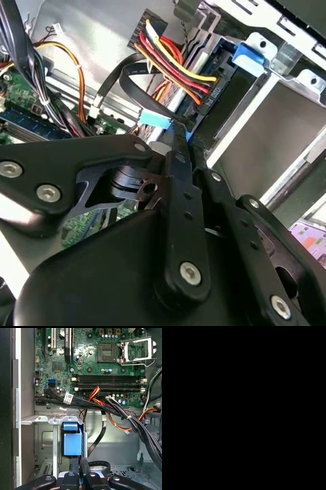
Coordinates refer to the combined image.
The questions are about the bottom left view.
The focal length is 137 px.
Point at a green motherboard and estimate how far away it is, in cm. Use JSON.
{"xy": [98, 356], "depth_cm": 29.8}
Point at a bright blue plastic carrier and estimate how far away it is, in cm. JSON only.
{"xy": [72, 441], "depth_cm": 16.3}
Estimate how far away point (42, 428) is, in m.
0.316
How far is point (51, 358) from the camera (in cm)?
29.8
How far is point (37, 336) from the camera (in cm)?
29.7
